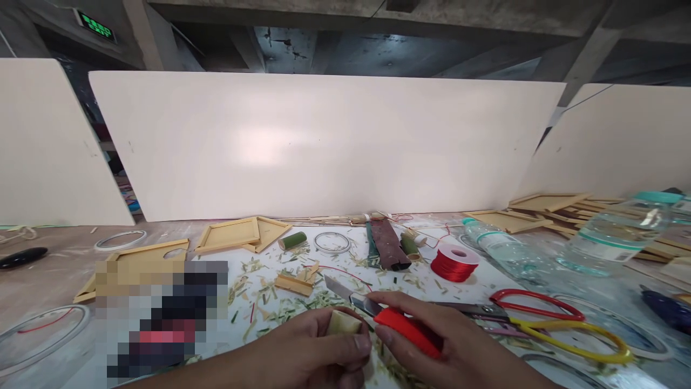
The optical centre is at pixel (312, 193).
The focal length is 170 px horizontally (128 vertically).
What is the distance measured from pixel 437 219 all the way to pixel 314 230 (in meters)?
0.41

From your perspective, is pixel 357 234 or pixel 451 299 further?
pixel 357 234

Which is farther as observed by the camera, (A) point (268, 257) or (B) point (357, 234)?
(B) point (357, 234)

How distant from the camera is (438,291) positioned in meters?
0.29

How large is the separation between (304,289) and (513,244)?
1.412 ft

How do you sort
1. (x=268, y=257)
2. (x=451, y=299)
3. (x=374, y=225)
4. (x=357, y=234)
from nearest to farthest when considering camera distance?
(x=451, y=299), (x=268, y=257), (x=357, y=234), (x=374, y=225)

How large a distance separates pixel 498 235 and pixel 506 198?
0.41 meters

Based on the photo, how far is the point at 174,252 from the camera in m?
0.38

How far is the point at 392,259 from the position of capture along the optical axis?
0.33 meters

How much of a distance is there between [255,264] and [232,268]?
1.73 inches

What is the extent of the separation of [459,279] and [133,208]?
39.06 inches

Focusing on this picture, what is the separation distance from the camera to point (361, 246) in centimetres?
39.8

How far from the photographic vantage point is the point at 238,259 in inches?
13.95

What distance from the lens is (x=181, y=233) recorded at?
468mm

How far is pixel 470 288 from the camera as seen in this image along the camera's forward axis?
29.3 cm

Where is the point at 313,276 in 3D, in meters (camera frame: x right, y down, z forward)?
(0.002, 0.201, 0.311)

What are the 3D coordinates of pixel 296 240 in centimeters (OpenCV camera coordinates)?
(-3.6, 14.7, 40.0)

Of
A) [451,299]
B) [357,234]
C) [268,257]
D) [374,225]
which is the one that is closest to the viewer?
[451,299]

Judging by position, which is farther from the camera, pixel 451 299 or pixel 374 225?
pixel 374 225

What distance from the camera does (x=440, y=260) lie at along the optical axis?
1.022 feet

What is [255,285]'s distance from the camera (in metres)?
0.29

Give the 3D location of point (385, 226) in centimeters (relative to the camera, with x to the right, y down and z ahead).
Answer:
(19.8, 12.3, 46.1)

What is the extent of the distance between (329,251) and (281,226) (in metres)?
0.16
